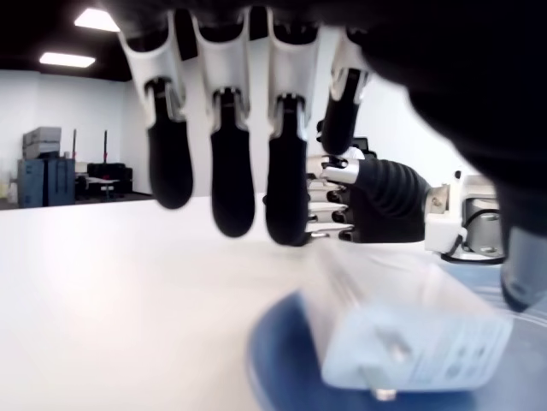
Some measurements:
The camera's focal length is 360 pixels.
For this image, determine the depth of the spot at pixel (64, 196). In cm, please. The camera is 356.7 centimetres from the spot at pixel (64, 196).
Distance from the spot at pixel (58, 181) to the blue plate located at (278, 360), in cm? I'd say 414.7 centimetres.
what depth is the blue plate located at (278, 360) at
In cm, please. I'd estimate 12.3 centimetres.
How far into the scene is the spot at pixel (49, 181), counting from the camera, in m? Close to 3.381 metres.
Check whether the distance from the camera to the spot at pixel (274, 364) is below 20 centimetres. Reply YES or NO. YES.
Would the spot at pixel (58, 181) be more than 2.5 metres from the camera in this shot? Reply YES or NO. YES.
